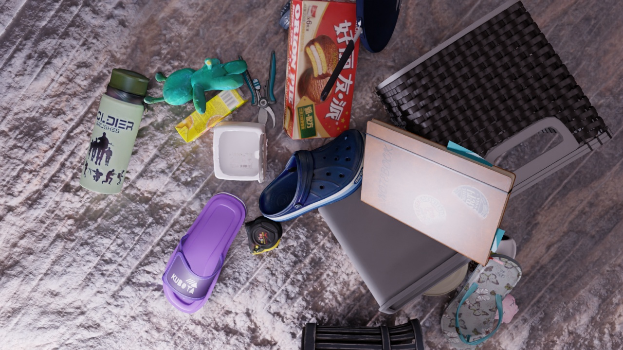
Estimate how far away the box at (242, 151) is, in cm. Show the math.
Edge pixels: (239, 121), (239, 180)
Actual size across the view ≈ 10.8 cm
Size in pixels = 180 − 121 = 59 px
Focal length ≈ 450 px
Depth = focal length × actual size / size in pixels = 450 × 10.8 / 59 = 82.4 cm
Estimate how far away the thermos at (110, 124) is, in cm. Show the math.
Edge pixels: (132, 71), (97, 192)
Actual size across the view ≈ 23.9 cm
Size in pixels = √((132 − 97)² + (192 − 71)²) = 126 px
Depth = focal length × actual size / size in pixels = 450 × 23.9 / 126 = 85.4 cm
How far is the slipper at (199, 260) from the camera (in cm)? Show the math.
Edge pixels: (229, 193), (176, 308)
Actual size across the view ≈ 24.9 cm
Size in pixels = √((229 − 176)² + (308 − 193)²) = 127 px
Depth = focal length × actual size / size in pixels = 450 × 24.9 / 127 = 88.2 cm
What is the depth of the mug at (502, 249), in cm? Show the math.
Edge pixels: (468, 276), (513, 238)
Actual size across the view ≈ 11.7 cm
Size in pixels = √((513 − 468)² + (276 − 238)²) = 59 px
Depth = focal length × actual size / size in pixels = 450 × 11.7 / 59 = 89.2 cm
